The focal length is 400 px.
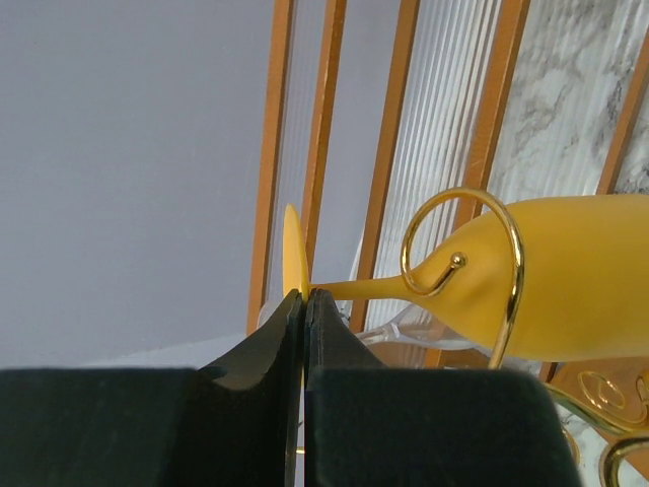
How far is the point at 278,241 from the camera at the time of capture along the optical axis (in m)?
0.383

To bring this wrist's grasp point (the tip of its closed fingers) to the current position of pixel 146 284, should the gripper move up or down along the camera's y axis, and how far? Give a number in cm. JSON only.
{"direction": "down", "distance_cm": 3.4}

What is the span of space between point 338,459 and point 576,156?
1.557 feet

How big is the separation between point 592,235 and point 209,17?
441 mm

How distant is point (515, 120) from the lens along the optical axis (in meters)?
0.466

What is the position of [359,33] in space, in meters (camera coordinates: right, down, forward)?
(0.037, -0.257, 0.472)

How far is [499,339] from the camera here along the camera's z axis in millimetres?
159

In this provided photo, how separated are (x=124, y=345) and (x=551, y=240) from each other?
633 millimetres

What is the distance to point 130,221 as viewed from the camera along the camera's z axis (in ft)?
1.704

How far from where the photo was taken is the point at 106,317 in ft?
1.884

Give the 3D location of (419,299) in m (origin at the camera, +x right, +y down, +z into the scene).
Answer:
(0.038, 0.021, 0.166)

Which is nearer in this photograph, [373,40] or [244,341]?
[244,341]

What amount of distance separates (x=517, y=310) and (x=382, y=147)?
0.308 m

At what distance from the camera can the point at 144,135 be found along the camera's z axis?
470mm

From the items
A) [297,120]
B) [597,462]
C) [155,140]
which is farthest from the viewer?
[155,140]

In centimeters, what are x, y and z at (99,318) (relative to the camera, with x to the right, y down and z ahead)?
(-33.0, 10.0, 57.0)

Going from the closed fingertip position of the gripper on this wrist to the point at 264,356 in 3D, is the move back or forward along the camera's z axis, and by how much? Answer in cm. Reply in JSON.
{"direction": "back", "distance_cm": 6.5}

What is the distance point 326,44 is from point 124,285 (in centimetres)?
45.5

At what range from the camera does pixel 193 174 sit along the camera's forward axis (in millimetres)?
525

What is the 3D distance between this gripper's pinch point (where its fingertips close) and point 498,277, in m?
0.074

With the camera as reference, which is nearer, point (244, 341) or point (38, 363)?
point (244, 341)

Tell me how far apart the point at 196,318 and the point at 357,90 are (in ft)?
1.437

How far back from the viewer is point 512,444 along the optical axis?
0.030 meters

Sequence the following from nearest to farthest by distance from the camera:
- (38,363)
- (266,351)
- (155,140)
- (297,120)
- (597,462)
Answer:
(266,351) < (297,120) < (597,462) < (155,140) < (38,363)

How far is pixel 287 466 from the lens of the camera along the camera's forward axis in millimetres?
73

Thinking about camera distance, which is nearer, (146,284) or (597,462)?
(597,462)

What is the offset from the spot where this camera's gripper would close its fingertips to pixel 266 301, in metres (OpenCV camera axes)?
(-0.055, 0.034, 0.248)
